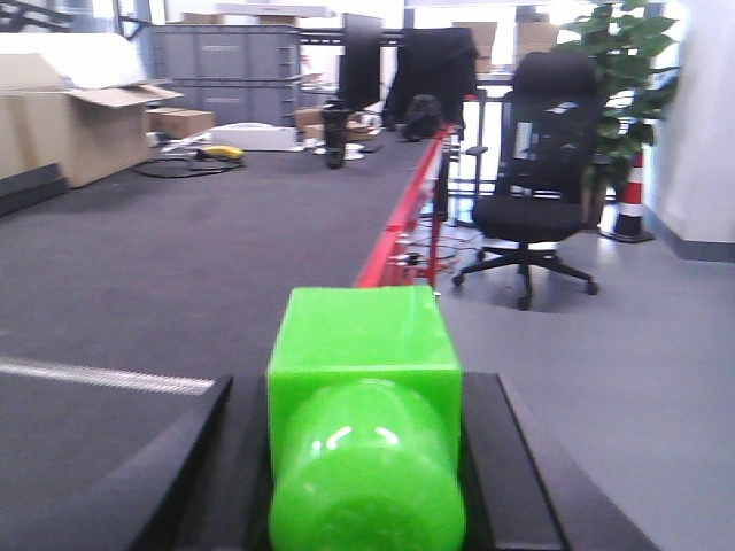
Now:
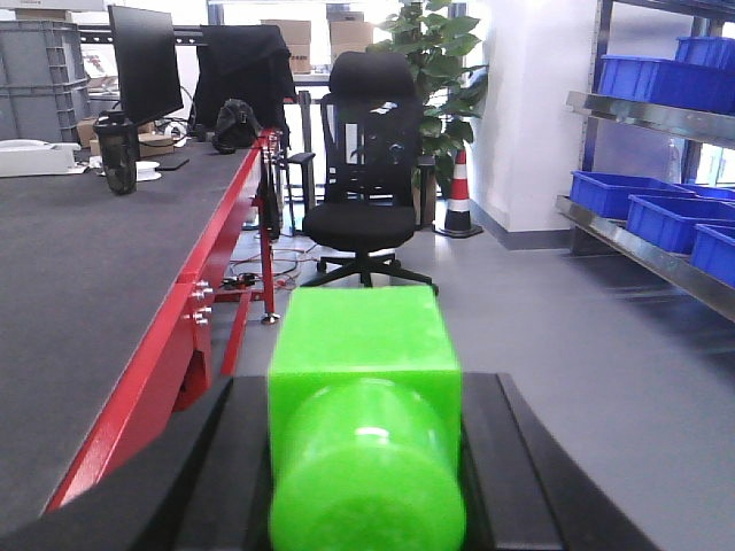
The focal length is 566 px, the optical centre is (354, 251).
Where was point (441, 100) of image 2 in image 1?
[625, 101]
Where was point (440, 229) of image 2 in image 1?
[608, 232]
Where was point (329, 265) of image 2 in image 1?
[488, 254]
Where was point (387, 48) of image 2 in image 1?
[573, 49]
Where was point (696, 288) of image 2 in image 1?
out of view
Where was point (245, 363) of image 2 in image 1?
hidden
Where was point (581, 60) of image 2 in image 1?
out of view
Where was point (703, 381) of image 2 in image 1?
out of view
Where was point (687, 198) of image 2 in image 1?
out of view
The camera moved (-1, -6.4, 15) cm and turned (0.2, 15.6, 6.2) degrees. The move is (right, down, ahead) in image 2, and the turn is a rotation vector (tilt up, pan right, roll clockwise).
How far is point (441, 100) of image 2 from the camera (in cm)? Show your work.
Match in image 1: (625, 101)
Lens distortion: small
With the camera's turn undone = (625, 101) rotated by (-0.2, -15.6, -6.2) degrees = (438, 97)
Parallax in x = 438 − 441 = -3 px, too small to triangulate
Estimated depth ≈ 343.7 cm
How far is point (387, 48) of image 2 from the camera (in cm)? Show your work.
Match in image 1: (573, 49)
Lens distortion: small
With the camera's turn undone = (573, 49) rotated by (-0.2, -15.6, -6.2) degrees = (388, 50)
Parallax in y = 50 − 48 = 2 px, too small to triangulate
Estimated depth ≈ 324.5 cm
